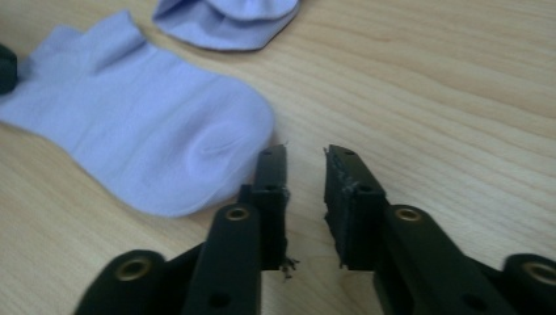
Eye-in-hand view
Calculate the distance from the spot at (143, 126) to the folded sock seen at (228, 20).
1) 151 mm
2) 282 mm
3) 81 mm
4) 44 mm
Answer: 3) 81 mm
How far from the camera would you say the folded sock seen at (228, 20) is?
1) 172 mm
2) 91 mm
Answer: 1) 172 mm
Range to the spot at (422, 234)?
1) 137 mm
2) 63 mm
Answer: 2) 63 mm
